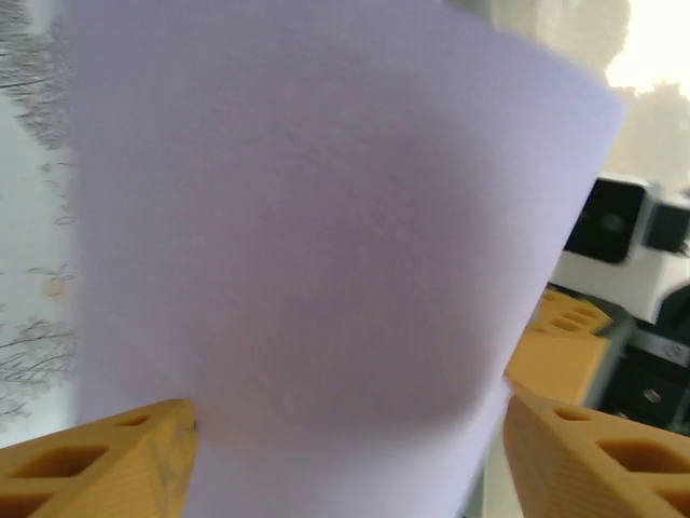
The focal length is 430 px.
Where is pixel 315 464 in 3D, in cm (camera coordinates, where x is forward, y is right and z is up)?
(9.6, -0.6, -4.7)

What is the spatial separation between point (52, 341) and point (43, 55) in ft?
0.41

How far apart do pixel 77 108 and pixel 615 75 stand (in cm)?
70.1

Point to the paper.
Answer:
[323, 237]

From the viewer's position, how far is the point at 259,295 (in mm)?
103

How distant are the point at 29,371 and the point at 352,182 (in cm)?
17.5

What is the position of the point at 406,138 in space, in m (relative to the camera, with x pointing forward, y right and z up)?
(0.095, 0.015, 0.027)

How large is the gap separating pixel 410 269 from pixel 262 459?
0.182ft

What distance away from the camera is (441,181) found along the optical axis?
94 millimetres

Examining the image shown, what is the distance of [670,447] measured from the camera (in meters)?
0.07

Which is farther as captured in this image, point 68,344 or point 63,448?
point 68,344

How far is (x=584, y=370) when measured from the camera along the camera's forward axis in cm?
16.0

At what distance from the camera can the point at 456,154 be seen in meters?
0.09

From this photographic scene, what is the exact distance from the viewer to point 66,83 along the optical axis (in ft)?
0.63

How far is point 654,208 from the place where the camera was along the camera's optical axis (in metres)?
0.19

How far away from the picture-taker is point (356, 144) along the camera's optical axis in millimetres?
97

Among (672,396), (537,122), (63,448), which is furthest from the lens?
(672,396)
